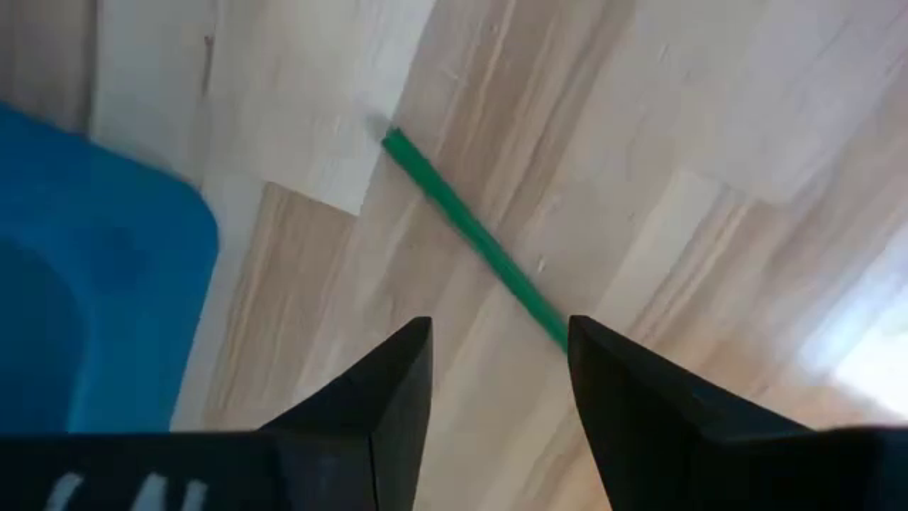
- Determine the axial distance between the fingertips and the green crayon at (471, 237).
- about 5.2 centimetres
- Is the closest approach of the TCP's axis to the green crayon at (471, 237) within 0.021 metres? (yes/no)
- yes
